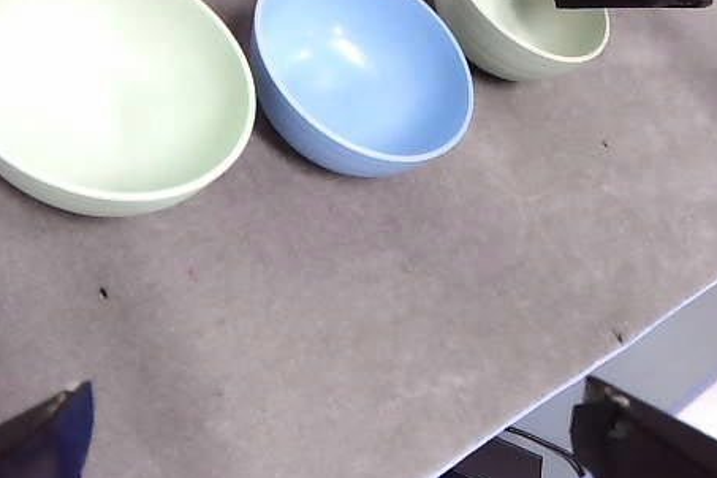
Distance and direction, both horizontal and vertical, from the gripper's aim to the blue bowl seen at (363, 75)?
1.6 cm to the right and 2.1 cm up to line up with the blue bowl.
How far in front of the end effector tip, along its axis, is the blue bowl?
Approx. 35.9 cm.
